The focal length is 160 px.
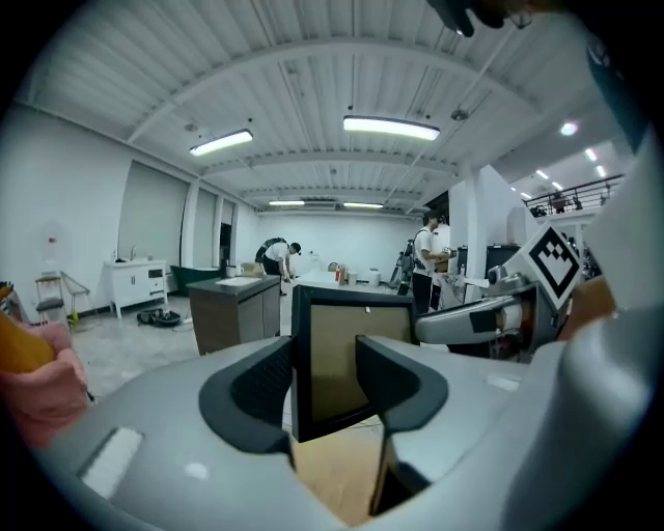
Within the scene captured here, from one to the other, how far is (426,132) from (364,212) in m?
3.46

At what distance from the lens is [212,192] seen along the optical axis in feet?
11.31

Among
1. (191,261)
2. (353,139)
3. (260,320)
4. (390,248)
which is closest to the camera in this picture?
(260,320)

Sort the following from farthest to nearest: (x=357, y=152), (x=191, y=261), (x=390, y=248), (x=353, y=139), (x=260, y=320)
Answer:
(x=390, y=248), (x=191, y=261), (x=357, y=152), (x=353, y=139), (x=260, y=320)

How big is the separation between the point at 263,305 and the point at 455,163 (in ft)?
13.18

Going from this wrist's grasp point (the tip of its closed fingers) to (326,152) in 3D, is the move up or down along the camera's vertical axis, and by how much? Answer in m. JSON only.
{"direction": "up", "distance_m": 2.131}

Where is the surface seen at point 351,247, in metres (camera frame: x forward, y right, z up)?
(5.191, 0.766, 0.555)

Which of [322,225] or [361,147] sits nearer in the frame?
[361,147]

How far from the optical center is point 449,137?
166.2cm

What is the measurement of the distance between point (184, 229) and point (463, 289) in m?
5.77

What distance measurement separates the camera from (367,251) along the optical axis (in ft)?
16.90

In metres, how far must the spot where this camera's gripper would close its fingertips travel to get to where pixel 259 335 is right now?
1.41

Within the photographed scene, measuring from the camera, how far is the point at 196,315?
956mm

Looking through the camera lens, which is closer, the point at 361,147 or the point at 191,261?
the point at 361,147

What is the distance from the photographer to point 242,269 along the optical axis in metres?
1.54

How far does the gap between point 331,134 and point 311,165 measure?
3.554 feet

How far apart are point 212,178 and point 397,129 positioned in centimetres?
421.9

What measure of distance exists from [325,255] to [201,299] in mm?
4454

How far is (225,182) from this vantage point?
3.54 meters

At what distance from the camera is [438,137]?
1.74m

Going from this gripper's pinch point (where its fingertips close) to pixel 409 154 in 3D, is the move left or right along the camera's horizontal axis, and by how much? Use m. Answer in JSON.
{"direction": "right", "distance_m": 1.486}

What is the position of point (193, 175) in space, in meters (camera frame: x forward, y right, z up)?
(2.735, -3.206, 2.101)

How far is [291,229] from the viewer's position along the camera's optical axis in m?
5.27

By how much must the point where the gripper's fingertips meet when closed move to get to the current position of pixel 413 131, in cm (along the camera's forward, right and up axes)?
(131.6, 102.9, 167.5)

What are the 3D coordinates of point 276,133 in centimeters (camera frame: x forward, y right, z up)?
(202.8, -83.7, 211.7)

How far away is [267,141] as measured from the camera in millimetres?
2223

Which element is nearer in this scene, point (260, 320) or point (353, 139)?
point (260, 320)
